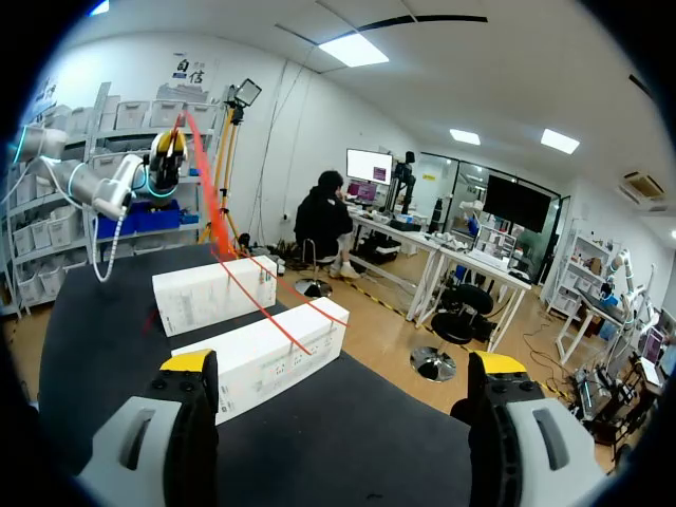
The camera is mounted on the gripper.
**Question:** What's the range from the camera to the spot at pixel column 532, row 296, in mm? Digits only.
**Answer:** 3166

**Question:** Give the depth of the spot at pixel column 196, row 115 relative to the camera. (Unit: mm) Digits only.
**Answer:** 1255

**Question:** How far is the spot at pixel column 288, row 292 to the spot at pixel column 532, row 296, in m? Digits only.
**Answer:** 4.41

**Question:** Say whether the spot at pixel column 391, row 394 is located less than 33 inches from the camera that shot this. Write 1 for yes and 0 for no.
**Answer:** 1

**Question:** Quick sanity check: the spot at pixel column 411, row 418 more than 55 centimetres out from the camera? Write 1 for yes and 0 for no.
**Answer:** 0

